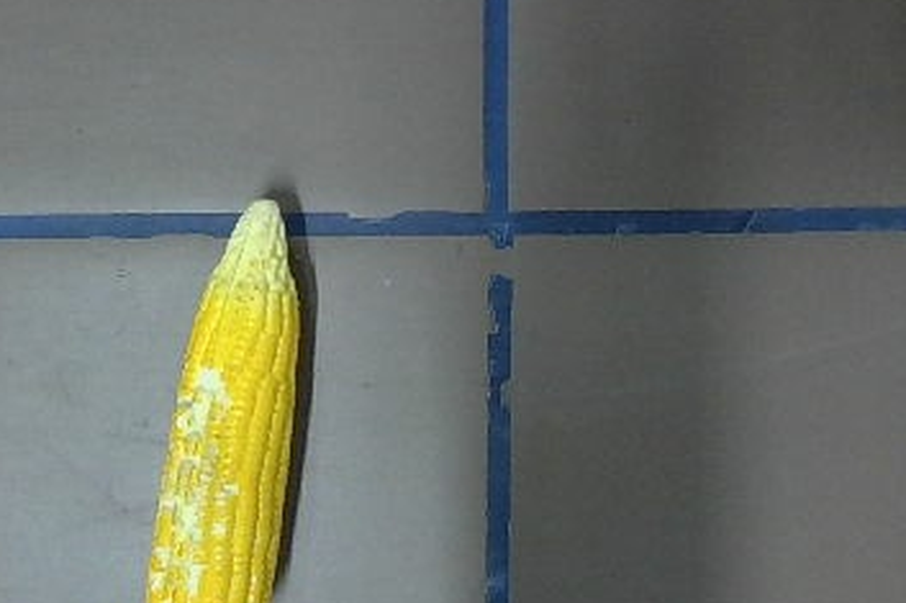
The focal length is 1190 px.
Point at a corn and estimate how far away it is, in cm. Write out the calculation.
Pixel: (211, 568)
Endpoints: (175, 417), (290, 434)
Size in pixels = sqrt((290 - 175)**2 + (434 - 417)**2) = 116 px
Actual size ~ 4.6 cm
Distance from the camera = focal length * actual size / size in pixels = 1190 * 4.6 / 116 = 47.2 cm
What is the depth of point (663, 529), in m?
0.511
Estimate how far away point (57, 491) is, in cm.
51.7
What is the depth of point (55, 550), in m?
0.520
